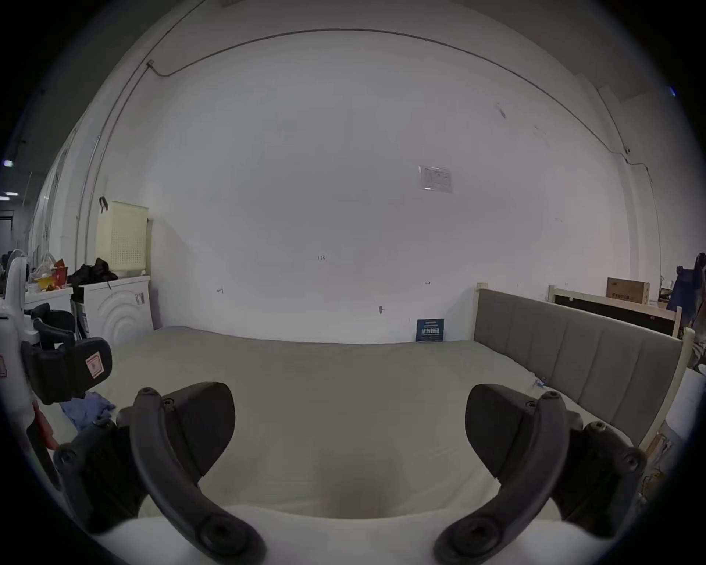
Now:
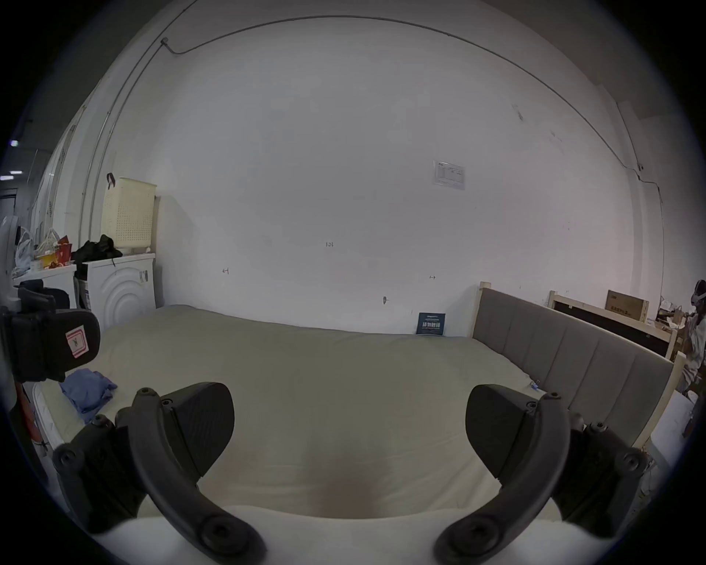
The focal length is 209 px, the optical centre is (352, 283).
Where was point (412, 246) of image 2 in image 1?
[405, 253]
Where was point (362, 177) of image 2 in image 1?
[349, 188]
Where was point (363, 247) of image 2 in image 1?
[355, 258]
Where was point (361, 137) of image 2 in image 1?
[346, 148]
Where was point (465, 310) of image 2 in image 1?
[463, 313]
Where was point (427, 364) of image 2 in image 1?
[428, 371]
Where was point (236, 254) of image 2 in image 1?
[230, 273]
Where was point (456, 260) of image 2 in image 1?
[450, 263]
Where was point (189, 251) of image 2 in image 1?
[183, 272]
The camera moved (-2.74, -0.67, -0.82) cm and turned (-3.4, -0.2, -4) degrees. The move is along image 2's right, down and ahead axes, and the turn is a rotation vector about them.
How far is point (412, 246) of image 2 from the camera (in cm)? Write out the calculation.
Match in image 1: (405, 253)
Lens distortion: small
Without the rotation = (405, 253) rotated by (3.4, 0.2, 4) degrees = (409, 244)
Parallax in x = 409 - 412 = -3 px, too small to triangulate
Depth by eye: about 113.9 cm
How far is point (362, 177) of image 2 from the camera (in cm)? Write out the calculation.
Match in image 1: (349, 188)
Lens distortion: too large to triangulate
Depth by eye: about 107.4 cm
